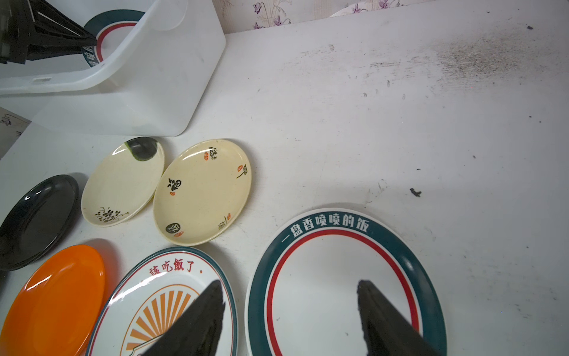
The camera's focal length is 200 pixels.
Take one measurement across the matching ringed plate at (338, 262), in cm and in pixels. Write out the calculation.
Physical span ≈ 17.2 cm
Edges: (252, 282), (431, 282)
Apparent span = 431 − 252 = 179 px
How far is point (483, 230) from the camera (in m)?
0.20
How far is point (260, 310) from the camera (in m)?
0.20
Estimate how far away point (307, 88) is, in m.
0.34
